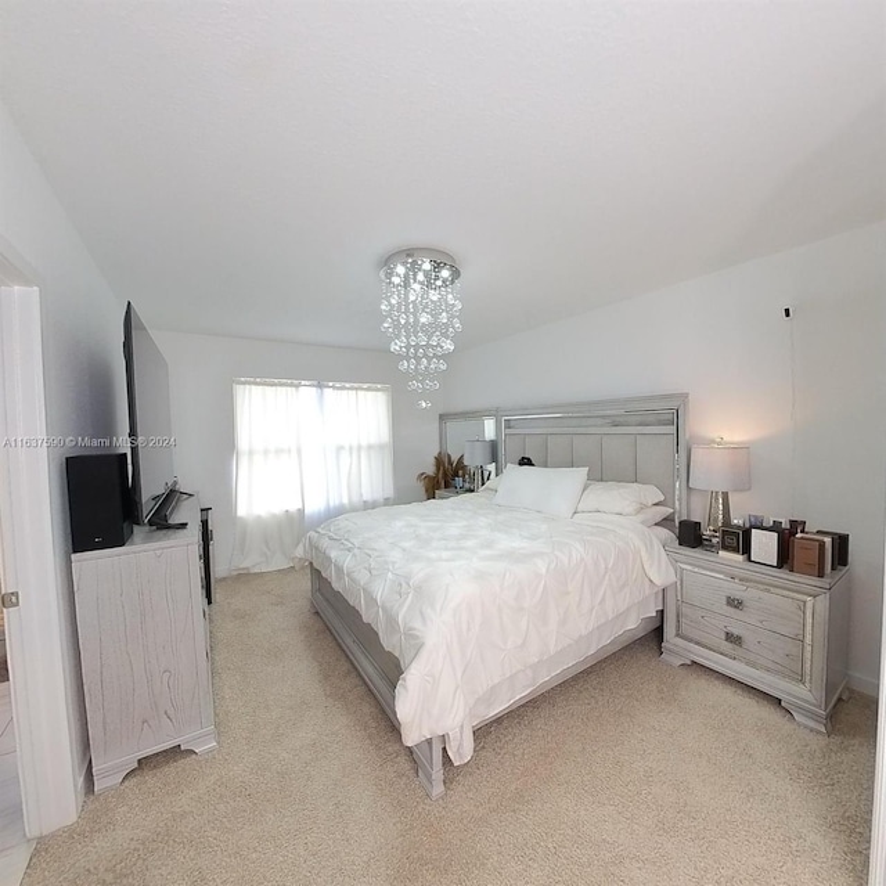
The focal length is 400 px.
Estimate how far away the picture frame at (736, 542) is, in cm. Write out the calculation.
Opposite edges: (734, 525), (734, 556)
Physical size ≈ 18.0 cm
Size in the image = 556 − 525 = 31 px
Distance = focal length × physical size / size in the image = 400 × 18.0 / 31 = 232.3 cm
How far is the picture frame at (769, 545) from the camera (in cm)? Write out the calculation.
Opposite edges: (766, 527), (766, 566)
Physical size ≈ 21.2 cm
Size in the image = 566 − 527 = 39 px
Distance = focal length × physical size / size in the image = 400 × 21.2 / 39 = 217.4 cm
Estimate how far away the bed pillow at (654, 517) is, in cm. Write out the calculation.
Opposite edges: (630, 517), (673, 510)
Physical size ≈ 31.1 cm
Size in the image = √((673 − 630)² + (517 − 510)²) = 44 px
Distance = focal length × physical size / size in the image = 400 × 31.1 / 44 = 282.7 cm
